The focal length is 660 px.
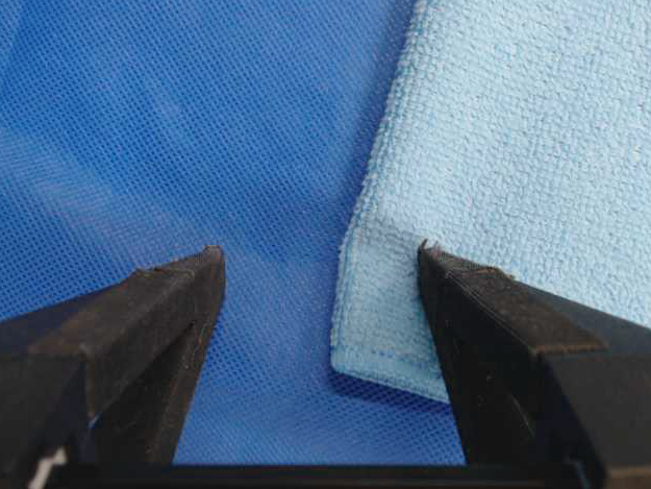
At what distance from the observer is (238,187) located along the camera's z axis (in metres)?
0.16

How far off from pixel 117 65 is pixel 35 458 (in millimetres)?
108

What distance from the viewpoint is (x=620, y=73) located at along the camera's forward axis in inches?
6.21

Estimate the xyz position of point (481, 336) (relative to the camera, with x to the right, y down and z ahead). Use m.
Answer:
(0.028, 0.017, 0.121)

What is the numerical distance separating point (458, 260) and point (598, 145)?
0.04 m

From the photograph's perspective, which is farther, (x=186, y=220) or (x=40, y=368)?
(x=186, y=220)

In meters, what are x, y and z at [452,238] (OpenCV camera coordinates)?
(0.030, -0.001, 0.157)

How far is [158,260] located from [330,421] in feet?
0.19

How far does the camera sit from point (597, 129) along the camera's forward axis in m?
0.16

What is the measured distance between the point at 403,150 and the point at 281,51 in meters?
0.04

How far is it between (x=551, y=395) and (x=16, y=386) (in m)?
0.07

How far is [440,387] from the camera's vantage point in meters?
0.15

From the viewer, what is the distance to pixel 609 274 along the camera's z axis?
156 mm

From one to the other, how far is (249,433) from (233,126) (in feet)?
0.24

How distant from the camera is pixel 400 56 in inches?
6.28

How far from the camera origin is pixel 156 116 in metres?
0.16

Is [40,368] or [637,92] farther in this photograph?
[637,92]

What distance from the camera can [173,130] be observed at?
0.531 ft

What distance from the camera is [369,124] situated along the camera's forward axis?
0.528 ft

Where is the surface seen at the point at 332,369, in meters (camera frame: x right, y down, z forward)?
(0.002, 0.030, 0.160)
